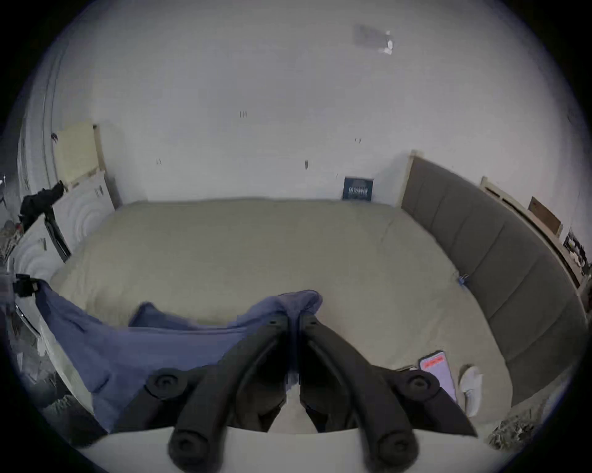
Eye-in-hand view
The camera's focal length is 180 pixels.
What's the depth to the spot at pixel (x=390, y=320)? In inches, please. Round it.
=> Estimated at 15 inches.
Is the camera more than 10 inches away from the spot at pixel (x=366, y=247)? Return a boolean.
=> True
How far away from the viewer does the spot at pixel (x=168, y=309) sit? In inches, please. Round it.
=> About 15 inches from the camera.
Is the camera closer to the spot at pixel (x=433, y=275) than to the spot at pixel (x=435, y=305)? Return a boolean.
=> False
The spot at pixel (x=273, y=293) and the spot at pixel (x=391, y=120): which is further from the camera?
=> The spot at pixel (x=391, y=120), by depth.
